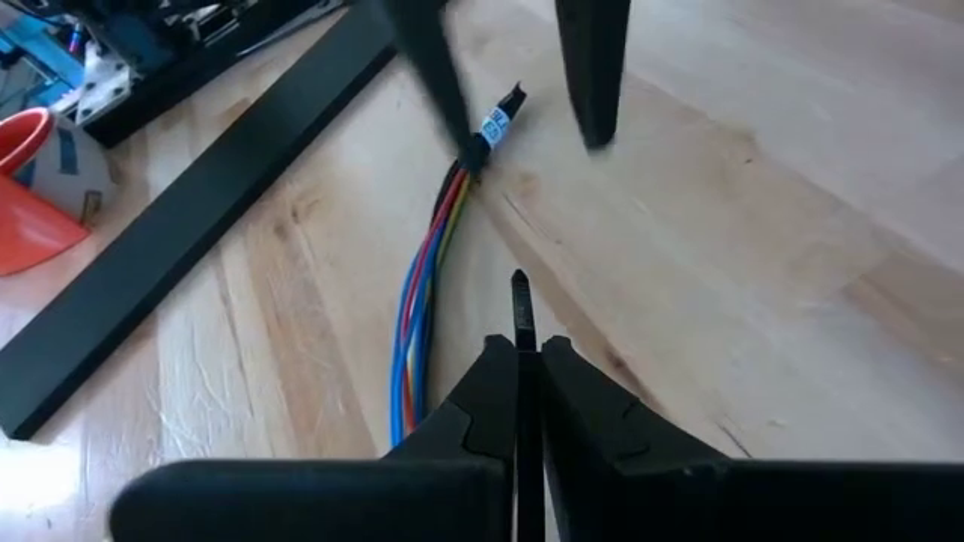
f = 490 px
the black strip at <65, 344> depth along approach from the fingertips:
122 mm
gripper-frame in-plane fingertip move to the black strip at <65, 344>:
225 mm to the left, then 62 mm down
